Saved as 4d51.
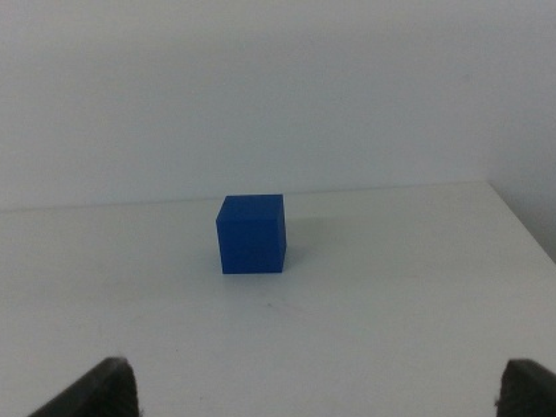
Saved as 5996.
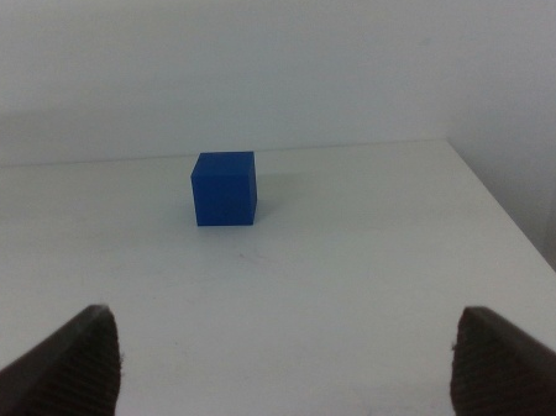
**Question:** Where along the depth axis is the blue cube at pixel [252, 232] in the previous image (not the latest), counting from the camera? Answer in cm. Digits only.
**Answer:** 47.4

